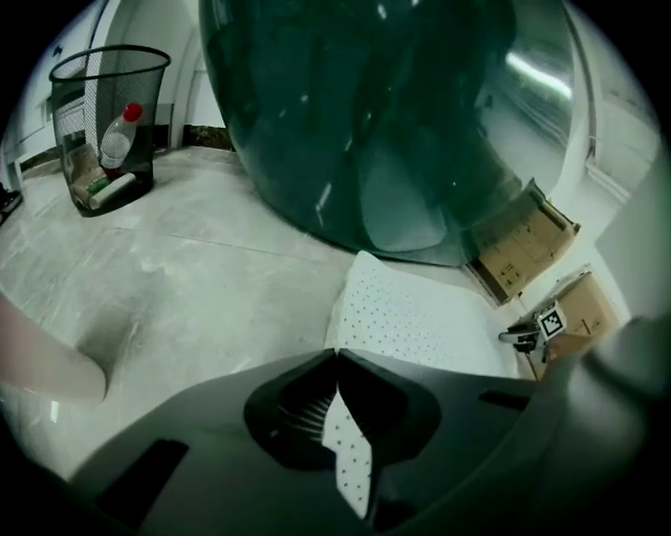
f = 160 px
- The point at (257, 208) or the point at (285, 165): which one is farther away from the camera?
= point at (257, 208)
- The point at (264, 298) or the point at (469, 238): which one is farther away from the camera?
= point at (469, 238)
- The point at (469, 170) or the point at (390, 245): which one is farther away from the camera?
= point at (390, 245)
